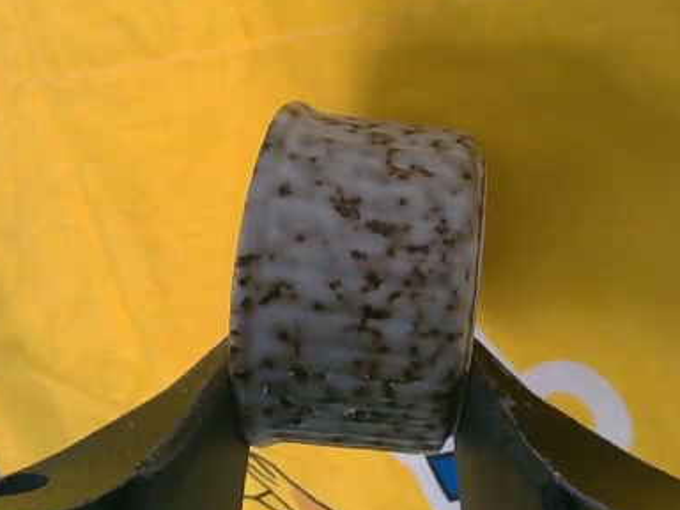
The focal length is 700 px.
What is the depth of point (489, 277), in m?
0.17
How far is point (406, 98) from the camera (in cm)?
16.1
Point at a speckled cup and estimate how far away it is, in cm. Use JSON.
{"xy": [362, 222], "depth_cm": 11.8}
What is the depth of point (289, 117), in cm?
13.1
